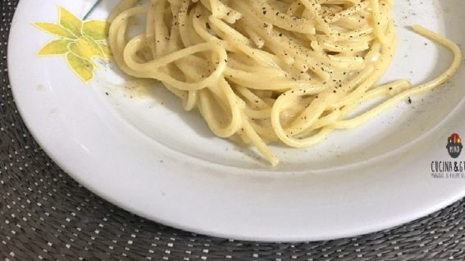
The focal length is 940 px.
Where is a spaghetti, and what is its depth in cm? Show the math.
Position in the image: (271, 23)
Opposite edges: (111, 23), (456, 45)
Apparent size = sqrt((456 - 111)**2 + (45 - 23)**2) = 346 px
Real size ~ 17.7 cm
Depth = focal length * real size / apparent size = 940 * 17.7 / 346 = 48.1 cm
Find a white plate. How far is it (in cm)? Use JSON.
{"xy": [340, 167], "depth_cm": 42.3}
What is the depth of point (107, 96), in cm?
45.7
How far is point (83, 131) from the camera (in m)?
0.42
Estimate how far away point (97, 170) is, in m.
0.41
